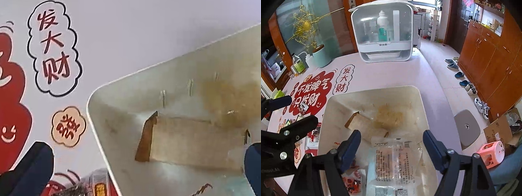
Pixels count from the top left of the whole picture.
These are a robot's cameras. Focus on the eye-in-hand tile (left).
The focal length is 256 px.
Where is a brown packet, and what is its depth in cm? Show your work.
Pixel: (189, 144)
Edges: (189, 166), (195, 118)
Size in pixels = √((195 - 189)² + (166 - 118)²) = 48 px
Physical size ≈ 5.6 cm
Distance from the camera = focal length · physical size / size in pixels = 256 · 5.6 / 48 = 29.9 cm
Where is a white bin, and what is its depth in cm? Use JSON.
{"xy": [114, 94], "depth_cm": 25.9}
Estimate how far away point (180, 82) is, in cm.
29.3
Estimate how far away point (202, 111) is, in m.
0.31
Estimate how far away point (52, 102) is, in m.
0.34
